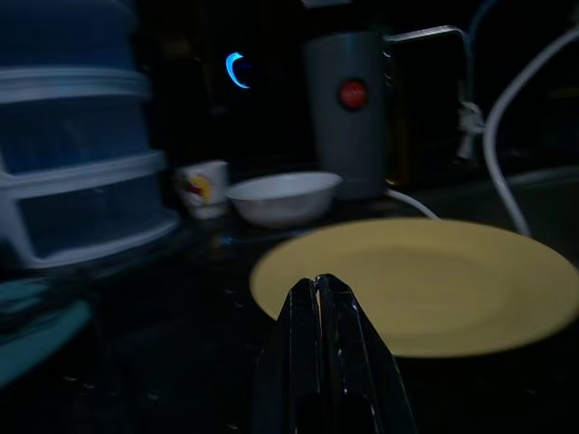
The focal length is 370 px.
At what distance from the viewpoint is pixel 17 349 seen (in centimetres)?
24.8

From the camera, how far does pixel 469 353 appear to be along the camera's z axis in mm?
166

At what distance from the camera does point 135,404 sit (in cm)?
19.6

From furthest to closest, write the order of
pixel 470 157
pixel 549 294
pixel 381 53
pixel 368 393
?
pixel 470 157 → pixel 381 53 → pixel 549 294 → pixel 368 393

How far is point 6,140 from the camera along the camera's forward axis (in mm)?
422

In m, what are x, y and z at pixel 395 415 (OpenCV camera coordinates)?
(0.018, 0.034, 0.062)

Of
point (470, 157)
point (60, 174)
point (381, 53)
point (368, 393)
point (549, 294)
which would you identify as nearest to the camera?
point (368, 393)

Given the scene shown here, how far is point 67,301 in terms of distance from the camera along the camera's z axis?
1.012 feet

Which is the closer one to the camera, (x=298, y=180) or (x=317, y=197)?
(x=317, y=197)

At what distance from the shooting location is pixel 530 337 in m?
0.175

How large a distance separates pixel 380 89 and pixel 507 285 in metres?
0.369

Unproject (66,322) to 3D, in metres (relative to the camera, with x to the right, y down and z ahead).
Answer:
(-0.169, 0.079, 0.269)

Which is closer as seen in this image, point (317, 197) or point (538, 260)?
point (538, 260)

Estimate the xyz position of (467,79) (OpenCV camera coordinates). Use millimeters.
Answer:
(330, -260, 687)

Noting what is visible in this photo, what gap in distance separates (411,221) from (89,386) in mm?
305

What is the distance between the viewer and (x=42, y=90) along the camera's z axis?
40.2 centimetres

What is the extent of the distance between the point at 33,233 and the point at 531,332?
0.500 m

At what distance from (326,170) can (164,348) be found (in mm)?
412

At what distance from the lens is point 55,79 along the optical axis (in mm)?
406

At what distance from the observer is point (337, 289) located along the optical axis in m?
0.095

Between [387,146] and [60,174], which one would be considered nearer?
[60,174]

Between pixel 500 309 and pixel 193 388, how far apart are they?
0.194 m

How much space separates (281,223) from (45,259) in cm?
28.7
